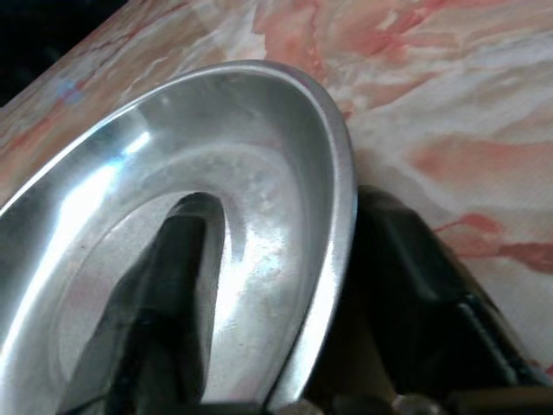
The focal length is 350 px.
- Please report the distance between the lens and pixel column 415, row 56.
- 5.9 in
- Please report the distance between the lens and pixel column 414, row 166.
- 4.6 in
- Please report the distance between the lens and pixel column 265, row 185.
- 5.7 in
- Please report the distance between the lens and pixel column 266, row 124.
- 5.8 in
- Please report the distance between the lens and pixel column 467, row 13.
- 5.8 in
